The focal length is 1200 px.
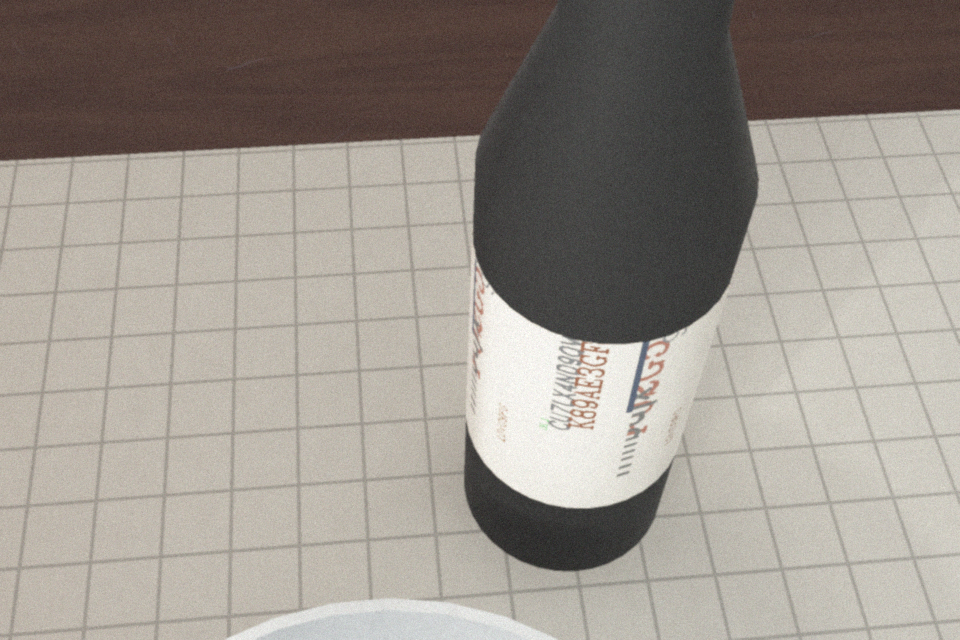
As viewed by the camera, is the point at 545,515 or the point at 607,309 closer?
the point at 607,309

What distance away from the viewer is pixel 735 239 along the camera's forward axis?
0.800ft

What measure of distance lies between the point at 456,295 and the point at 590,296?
6.54 inches

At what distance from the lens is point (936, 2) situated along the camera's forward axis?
29.20 inches

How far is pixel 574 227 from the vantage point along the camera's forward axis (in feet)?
0.763

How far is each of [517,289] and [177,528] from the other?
154 mm

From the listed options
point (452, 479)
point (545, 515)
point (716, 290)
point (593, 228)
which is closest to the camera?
point (593, 228)

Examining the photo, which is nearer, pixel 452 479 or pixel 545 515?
pixel 545 515

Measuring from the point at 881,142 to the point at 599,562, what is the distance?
21.0 centimetres

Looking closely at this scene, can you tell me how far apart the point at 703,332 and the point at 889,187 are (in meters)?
0.207

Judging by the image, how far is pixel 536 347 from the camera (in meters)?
0.264

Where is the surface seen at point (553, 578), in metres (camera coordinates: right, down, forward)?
(0.021, 0.075, 0.347)

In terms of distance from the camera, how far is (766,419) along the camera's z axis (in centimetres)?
38.0

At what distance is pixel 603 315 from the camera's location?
0.247 metres

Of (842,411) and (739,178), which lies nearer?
(739,178)

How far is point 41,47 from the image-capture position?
0.699 meters

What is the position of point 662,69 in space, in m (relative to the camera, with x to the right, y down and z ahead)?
(0.032, -0.044, 0.212)

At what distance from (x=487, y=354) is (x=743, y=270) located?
16.1 cm

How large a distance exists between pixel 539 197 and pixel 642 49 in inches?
1.50

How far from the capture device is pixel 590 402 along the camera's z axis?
0.274 meters

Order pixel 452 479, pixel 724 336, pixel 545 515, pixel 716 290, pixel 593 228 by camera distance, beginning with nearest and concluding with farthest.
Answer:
pixel 593 228 → pixel 716 290 → pixel 545 515 → pixel 452 479 → pixel 724 336

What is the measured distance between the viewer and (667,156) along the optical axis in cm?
22.2

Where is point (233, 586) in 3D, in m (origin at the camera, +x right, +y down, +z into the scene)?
(-0.070, 0.076, 0.343)
